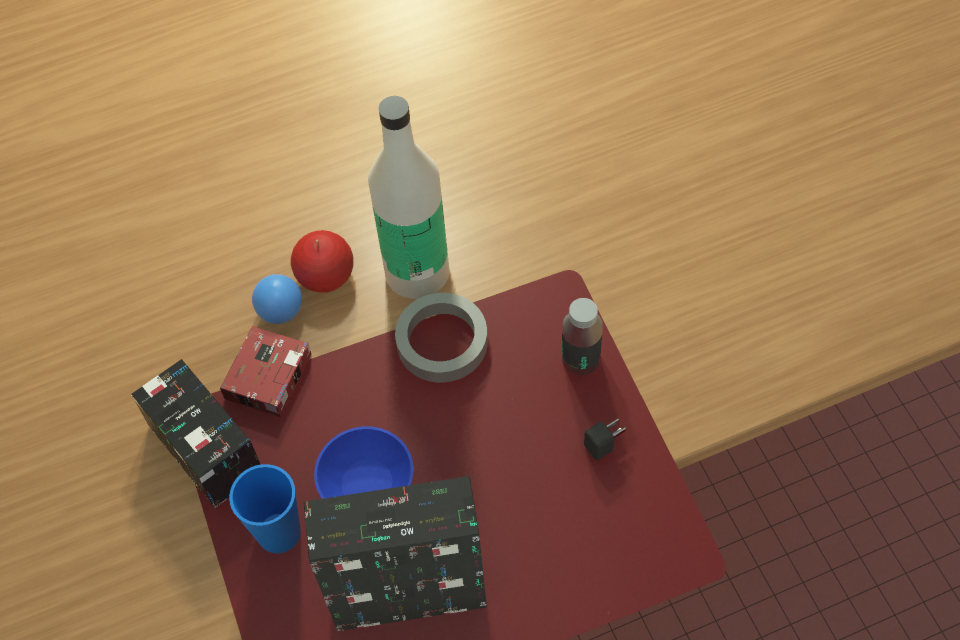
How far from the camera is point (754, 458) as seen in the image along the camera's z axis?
2.219 metres

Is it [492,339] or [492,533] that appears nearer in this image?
[492,533]

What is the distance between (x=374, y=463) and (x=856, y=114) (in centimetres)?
74.7

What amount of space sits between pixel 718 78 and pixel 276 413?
2.318 feet

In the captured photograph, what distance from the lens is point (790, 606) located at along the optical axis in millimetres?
2093

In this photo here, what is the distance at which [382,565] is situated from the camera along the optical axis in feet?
4.139

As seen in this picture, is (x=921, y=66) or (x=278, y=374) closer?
(x=278, y=374)

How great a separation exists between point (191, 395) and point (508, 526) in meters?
0.363

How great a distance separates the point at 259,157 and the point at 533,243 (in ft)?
1.197

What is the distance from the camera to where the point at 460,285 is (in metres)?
1.604

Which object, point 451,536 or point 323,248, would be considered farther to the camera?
point 323,248

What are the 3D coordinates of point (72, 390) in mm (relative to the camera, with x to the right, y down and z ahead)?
(-460, 80, 1553)

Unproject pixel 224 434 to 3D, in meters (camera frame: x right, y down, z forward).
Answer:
(-0.266, 0.119, 1.429)

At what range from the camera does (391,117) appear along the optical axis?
1.351 meters

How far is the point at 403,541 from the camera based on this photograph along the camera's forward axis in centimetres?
123.1

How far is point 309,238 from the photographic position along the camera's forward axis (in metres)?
1.568

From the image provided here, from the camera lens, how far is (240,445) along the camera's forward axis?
1.422 m

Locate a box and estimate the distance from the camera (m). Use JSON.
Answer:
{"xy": [266, 371], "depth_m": 1.524}
